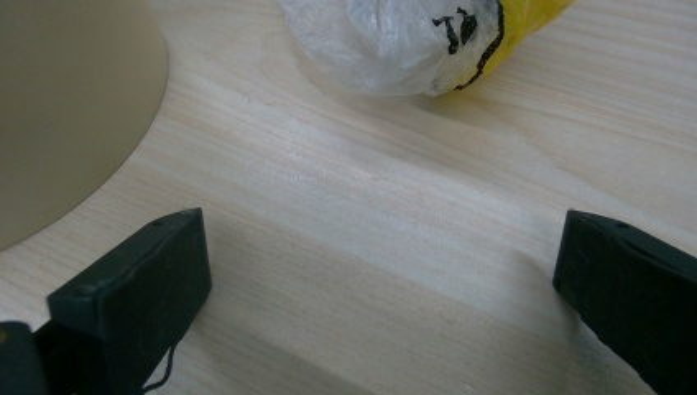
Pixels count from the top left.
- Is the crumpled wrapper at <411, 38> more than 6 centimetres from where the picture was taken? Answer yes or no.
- yes
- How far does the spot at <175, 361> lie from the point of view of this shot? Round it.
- 9 centimetres
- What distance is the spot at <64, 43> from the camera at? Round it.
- 9 centimetres
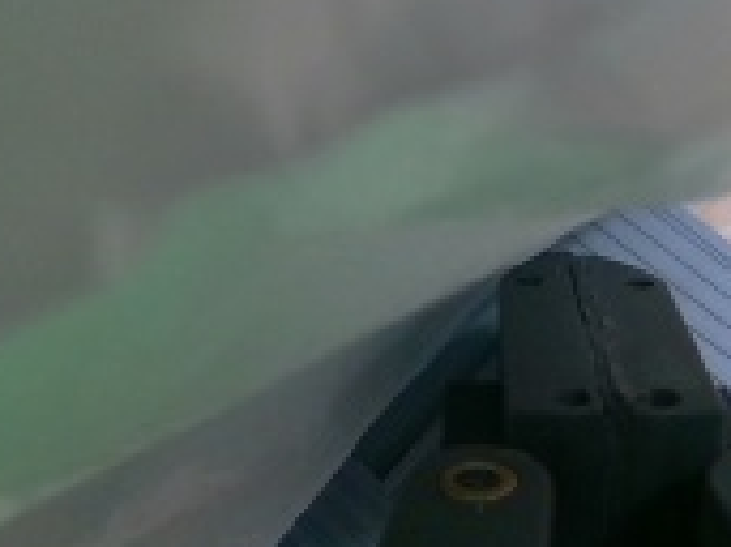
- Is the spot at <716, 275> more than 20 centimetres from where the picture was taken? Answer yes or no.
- no
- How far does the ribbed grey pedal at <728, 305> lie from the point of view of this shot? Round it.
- 11 centimetres
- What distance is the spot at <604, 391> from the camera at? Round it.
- 8 centimetres
